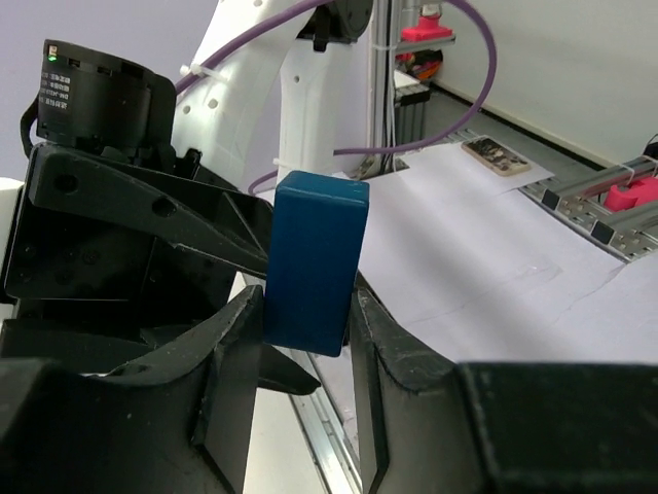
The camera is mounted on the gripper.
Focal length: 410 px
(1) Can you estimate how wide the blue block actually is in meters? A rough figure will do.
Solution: roughly 0.03 m
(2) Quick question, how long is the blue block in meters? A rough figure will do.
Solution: roughly 0.06 m
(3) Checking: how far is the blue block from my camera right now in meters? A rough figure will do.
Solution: roughly 0.13 m
